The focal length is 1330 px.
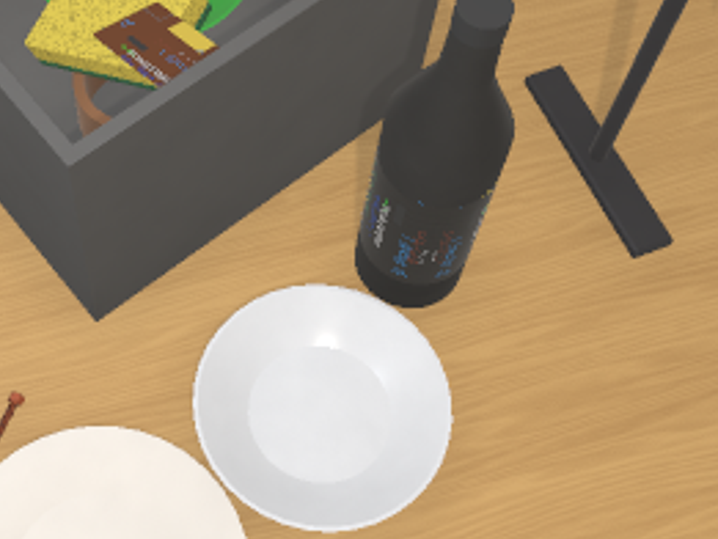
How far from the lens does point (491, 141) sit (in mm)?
774

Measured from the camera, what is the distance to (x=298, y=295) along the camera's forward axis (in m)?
0.921

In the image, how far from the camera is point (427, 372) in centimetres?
90.9

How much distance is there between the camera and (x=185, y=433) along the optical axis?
0.894 meters

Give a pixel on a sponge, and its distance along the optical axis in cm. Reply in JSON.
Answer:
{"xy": [100, 9], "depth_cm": 89.1}

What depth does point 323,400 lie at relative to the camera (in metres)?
0.910

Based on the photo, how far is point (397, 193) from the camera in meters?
0.820
